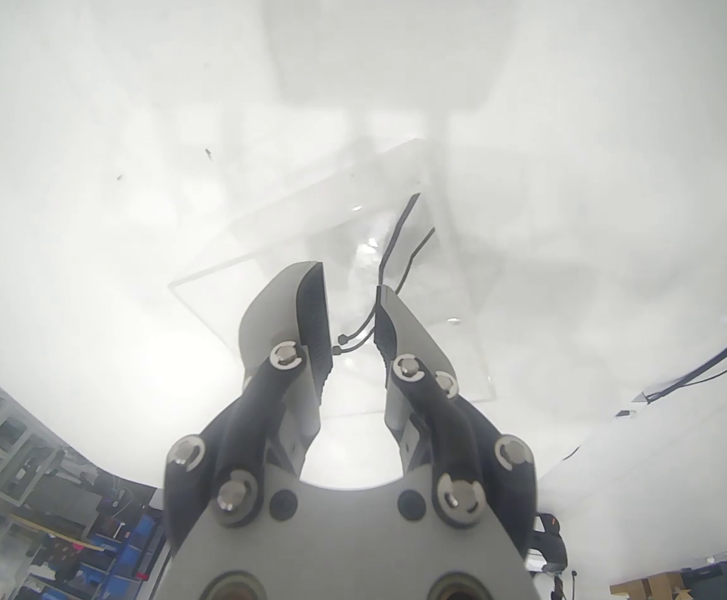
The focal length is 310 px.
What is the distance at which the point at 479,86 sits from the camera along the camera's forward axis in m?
0.091

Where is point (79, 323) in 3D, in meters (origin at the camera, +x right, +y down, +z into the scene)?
(-0.208, 0.017, 0.206)

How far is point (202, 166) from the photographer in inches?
4.71

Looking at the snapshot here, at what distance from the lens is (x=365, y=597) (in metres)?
0.048

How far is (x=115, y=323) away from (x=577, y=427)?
32.3cm

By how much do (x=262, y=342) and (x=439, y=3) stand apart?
11.1cm

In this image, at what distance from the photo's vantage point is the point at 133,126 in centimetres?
11.2

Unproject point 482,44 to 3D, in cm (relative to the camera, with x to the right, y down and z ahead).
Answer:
(3.5, -7.4, 8.4)

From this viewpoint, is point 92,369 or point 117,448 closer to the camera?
point 92,369

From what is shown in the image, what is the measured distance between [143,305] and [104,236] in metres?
0.049

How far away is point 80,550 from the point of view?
9.263 ft

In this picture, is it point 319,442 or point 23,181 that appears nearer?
point 23,181

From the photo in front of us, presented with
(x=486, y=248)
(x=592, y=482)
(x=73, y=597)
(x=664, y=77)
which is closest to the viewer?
(x=664, y=77)

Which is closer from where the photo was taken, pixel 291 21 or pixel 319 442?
pixel 291 21

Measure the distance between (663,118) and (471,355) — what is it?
0.126 meters

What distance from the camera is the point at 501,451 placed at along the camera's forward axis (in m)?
0.075

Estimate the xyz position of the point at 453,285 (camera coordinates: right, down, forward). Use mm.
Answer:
(42, -7, 142)

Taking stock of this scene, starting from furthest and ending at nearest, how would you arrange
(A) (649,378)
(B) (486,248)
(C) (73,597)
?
(C) (73,597) > (A) (649,378) > (B) (486,248)

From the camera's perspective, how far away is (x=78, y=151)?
12.1 cm

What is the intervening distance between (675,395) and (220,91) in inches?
69.49

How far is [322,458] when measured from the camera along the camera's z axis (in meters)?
0.308

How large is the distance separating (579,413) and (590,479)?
228.2 cm

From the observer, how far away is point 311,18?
85mm
